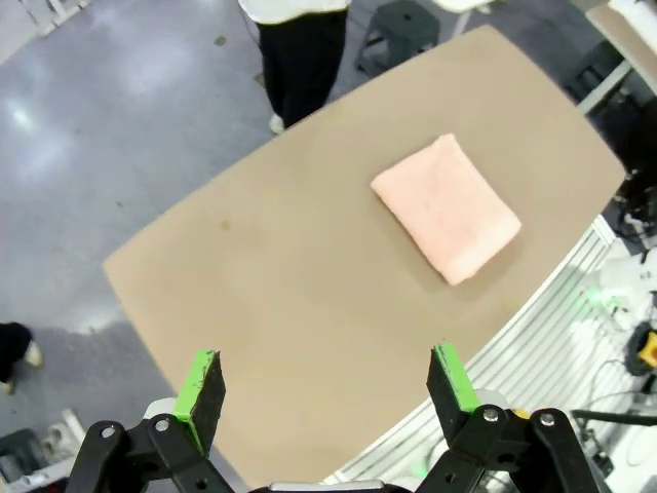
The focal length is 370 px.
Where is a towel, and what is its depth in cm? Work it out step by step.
Location: (455, 216)
Edge pixels: (409, 157), (488, 259)
Size in pixels = sqrt((488 - 409)^2 + (259 - 157)^2) = 129 px
Physical size: about 24.4 cm
Distance from the camera = focal length * physical size / size in pixels = 370 * 24.4 / 129 = 70.0 cm
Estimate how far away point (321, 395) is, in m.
0.63
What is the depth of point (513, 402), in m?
0.78
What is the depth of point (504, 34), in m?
2.02
